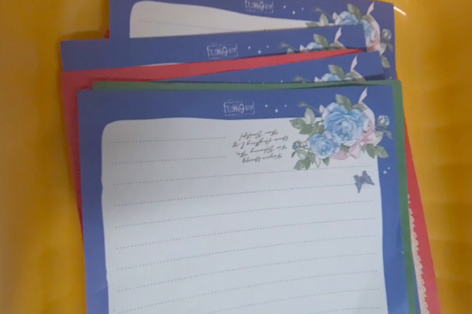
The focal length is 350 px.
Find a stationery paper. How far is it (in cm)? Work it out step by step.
Pixel: (204, 263)
Edge pixels: (87, 274), (404, 264)
Span in pixels = √((404 - 87)² + (274 - 264)²) = 317 px
Physical span ≈ 17.6 cm
Depth = focal length × physical span / span in pixels = 350 × 17.6 / 317 = 19.4 cm
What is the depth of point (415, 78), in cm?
21.9
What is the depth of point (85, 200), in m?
0.166
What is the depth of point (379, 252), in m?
0.208
